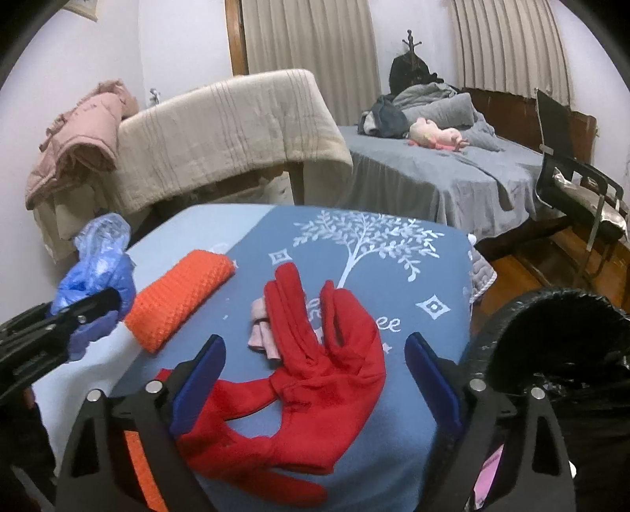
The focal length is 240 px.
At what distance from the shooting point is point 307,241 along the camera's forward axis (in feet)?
1.056

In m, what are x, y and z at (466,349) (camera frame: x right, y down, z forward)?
(0.125, 0.066, 0.164)

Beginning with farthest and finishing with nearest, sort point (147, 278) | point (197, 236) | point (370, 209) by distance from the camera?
point (370, 209) > point (197, 236) > point (147, 278)

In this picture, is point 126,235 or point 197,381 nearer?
point 197,381

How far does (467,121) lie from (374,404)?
66.76 inches

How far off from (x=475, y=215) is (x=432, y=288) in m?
0.728

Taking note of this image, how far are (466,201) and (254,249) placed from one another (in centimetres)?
73.1

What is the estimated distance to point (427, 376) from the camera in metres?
0.083

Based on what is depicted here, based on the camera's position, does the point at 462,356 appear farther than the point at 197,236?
No

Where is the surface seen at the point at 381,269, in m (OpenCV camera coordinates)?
(0.073, 0.001, 0.260)

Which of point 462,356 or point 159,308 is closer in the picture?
point 462,356

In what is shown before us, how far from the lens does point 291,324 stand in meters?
0.173

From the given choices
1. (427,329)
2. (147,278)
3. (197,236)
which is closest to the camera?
(427,329)

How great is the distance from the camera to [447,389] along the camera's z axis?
67mm

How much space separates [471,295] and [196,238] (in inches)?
16.33

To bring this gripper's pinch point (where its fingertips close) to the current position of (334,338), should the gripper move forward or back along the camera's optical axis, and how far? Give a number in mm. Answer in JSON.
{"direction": "forward", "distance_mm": 53}

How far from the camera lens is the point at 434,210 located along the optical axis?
26.04 inches

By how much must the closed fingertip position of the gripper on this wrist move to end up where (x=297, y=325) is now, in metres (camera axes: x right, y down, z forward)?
(-0.015, 0.005, 0.046)

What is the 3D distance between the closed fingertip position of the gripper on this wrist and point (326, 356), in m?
0.056

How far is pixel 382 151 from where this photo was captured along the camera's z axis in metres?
0.954

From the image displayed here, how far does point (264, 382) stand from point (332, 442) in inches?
2.95

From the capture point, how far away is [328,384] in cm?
14.8

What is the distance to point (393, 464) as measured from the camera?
107mm

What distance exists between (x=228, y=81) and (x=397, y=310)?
2.123ft

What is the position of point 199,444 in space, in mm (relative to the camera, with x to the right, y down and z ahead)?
(-70, 106, 105)

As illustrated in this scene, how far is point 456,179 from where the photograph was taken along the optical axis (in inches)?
26.08

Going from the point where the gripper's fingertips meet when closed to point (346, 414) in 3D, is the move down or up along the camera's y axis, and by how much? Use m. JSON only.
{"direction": "down", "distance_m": 0.054}
